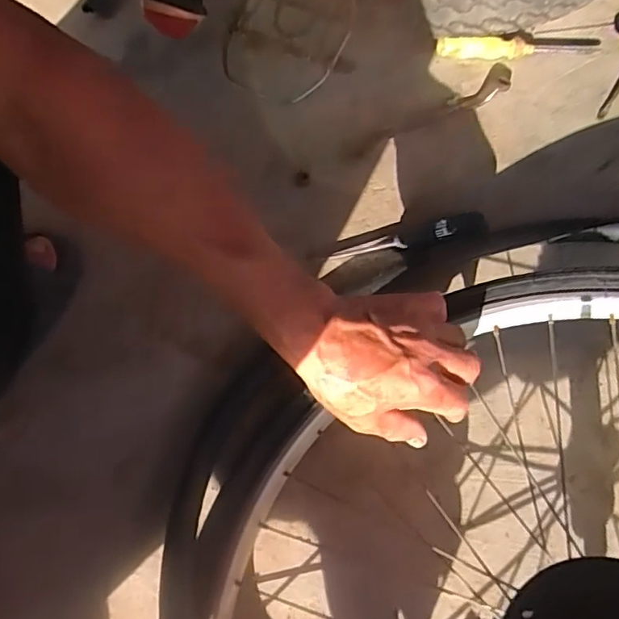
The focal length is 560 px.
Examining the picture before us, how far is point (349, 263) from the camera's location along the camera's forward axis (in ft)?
1.96

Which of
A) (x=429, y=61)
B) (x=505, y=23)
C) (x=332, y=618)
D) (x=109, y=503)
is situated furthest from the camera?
(x=429, y=61)

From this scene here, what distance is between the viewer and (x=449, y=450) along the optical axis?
0.48 m

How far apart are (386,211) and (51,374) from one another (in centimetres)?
39.4

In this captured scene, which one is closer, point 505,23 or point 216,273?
point 216,273

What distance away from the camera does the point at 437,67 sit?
2.422 feet

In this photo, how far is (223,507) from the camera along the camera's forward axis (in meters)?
0.47

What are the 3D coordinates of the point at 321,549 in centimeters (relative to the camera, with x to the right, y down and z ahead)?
(1.0, 19.8, 45.9)

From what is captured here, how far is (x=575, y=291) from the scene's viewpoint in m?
0.46

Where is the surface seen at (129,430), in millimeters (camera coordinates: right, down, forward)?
(-172, 116, 534)

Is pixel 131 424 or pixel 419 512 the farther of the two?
pixel 131 424

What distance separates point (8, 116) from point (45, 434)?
352 mm

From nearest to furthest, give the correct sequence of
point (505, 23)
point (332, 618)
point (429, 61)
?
point (332, 618) → point (505, 23) → point (429, 61)

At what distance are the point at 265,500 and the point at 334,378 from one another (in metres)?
0.16

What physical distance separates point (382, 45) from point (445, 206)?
25.8 cm

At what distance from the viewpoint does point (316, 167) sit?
67.1 cm

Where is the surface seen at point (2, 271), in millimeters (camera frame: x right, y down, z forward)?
(-276, -34, 503)

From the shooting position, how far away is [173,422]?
0.53 metres

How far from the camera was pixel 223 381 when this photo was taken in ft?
1.75

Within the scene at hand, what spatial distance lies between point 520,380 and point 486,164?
0.893 ft

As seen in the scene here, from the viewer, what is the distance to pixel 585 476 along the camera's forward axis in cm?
47.5

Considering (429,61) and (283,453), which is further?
(429,61)

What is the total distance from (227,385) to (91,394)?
0.14 meters
